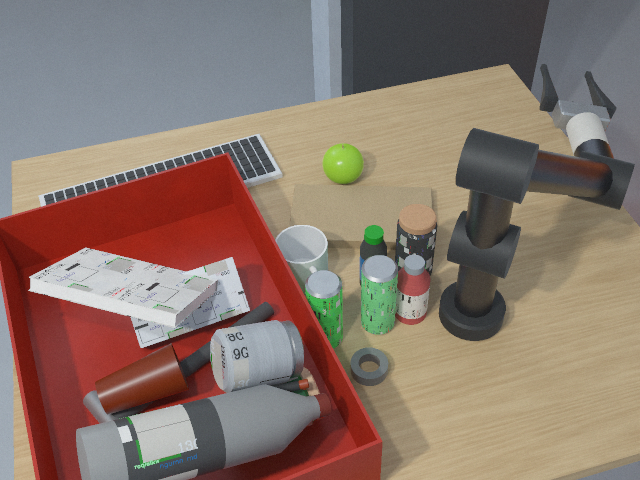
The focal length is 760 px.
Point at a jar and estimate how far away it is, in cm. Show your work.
Location: (256, 355)
Edge pixels: (211, 363), (303, 347)
Span in pixels = sqrt((303 - 211)^2 + (363 - 347)^2) = 93 px
Actual span: about 12.4 cm
Depth = focal length * actual span / span in pixels = 760 * 12.4 / 93 = 101.3 cm
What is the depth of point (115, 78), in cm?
330.9
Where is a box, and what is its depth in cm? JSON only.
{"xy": [353, 210], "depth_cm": 135.0}
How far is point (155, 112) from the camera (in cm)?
313.4
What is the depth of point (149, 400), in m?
1.063
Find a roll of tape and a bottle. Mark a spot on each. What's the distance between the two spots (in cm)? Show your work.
Roll of tape: at (369, 376), depth: about 111.6 cm
Bottle: at (197, 435), depth: about 88.7 cm
Offset in the image plane: about 21.6 cm
Depth offset = 111.6 - 88.7 = 22.9 cm
Distance = sqrt(offset in the image plane^2 + depth offset^2) = sqrt(21.6^2 + 22.9^2) = 31.5 cm
